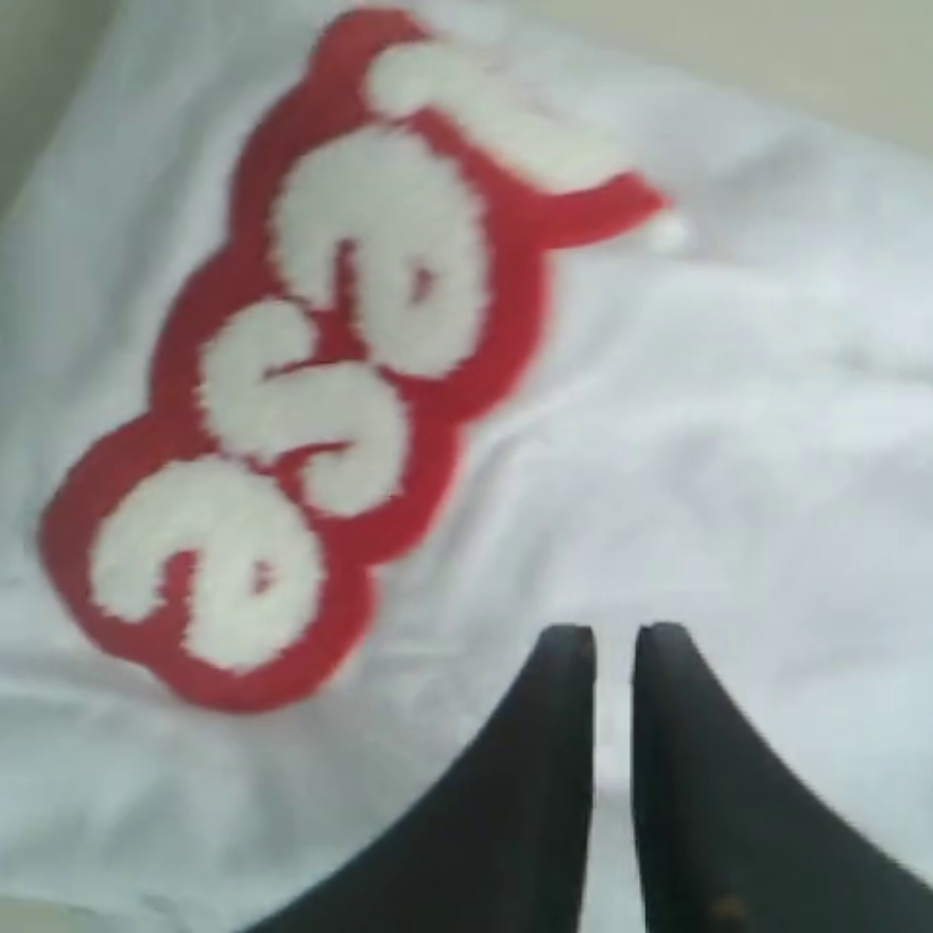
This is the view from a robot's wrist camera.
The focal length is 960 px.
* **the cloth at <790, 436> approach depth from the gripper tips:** 9.2 cm
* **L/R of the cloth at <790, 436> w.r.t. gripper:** right
